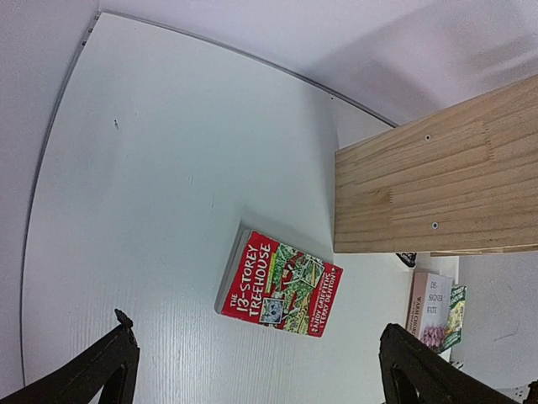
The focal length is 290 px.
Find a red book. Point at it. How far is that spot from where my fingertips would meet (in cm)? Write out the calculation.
Where the fingertips would meet: at (260, 345), depth ~ 9.3 cm
Red book: at (277, 286), depth ~ 42.4 cm
Forward = object depth - fingertip depth = 42.4 - 9.3 = 33.1 cm
Right of the fingertips ~ 2.6 cm
Down from the fingertips ~ 8.4 cm
Straight-line distance = sqrt(forward**2 + right**2 + down**2) = sqrt(33.1**2 + 2.6**2 + 8.4**2) = 34.2 cm
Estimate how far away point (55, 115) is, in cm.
31.4
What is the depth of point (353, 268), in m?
0.531
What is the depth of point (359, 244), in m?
0.461
